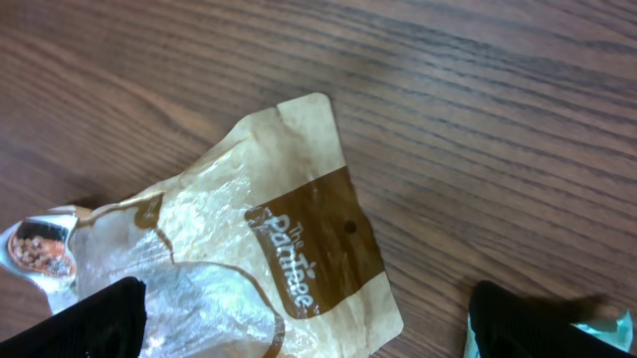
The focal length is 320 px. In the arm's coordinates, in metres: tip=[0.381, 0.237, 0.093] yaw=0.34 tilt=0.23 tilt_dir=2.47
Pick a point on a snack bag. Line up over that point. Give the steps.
Snack bag: pixel (242, 238)
Where the gripper would land: (335, 204)
Offset right in the picture ≈ -0.048 m
Offset up in the picture ≈ -0.017 m
Picture right, in the arm's axes = (cos(yaw), sin(yaw)) = (cos(0.34), sin(0.34)) = (0.943, 0.333)
Picture up, in the arm's axes = (-sin(yaw), cos(yaw)) = (-0.333, 0.943)
Move = offset right × picture right + offset up × picture up = -0.048 × (0.943, 0.333) + (-0.017) × (-0.333, 0.943) = (-0.040, -0.032) m
New position = tip + move = (0.381, 0.237) + (-0.040, -0.032) = (0.341, 0.205) m
Distance to move = √((-0.040)² + (-0.032)²) = 0.051 m
Lined up to begin with (within 0.02 m)? 0.051 ≥ 0.02, so no
